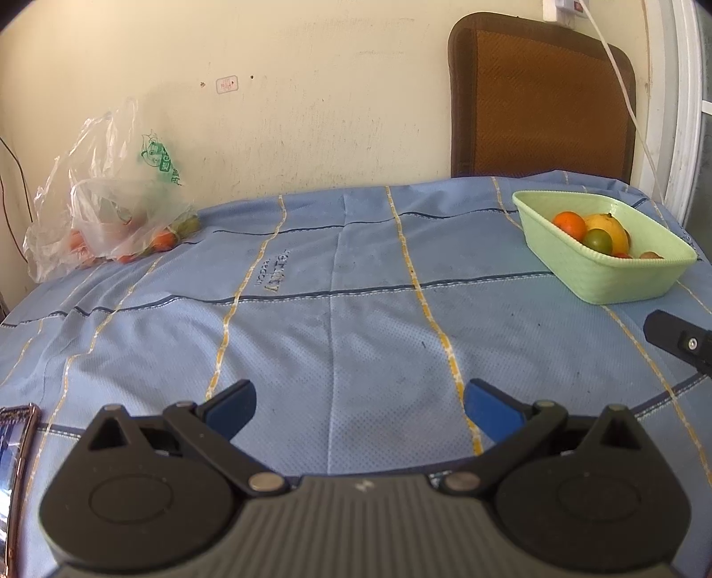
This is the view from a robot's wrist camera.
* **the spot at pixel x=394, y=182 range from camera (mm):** 478
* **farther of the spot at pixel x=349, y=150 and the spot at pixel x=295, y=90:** spot at pixel x=349, y=150
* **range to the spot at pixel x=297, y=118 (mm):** 411
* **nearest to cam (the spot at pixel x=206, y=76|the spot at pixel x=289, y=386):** spot at pixel x=289, y=386
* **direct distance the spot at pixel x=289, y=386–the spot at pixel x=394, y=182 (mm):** 381
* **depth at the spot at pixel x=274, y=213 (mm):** 453
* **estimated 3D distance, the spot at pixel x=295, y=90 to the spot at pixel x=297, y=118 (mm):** 44
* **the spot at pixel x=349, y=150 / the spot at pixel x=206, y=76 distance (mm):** 250
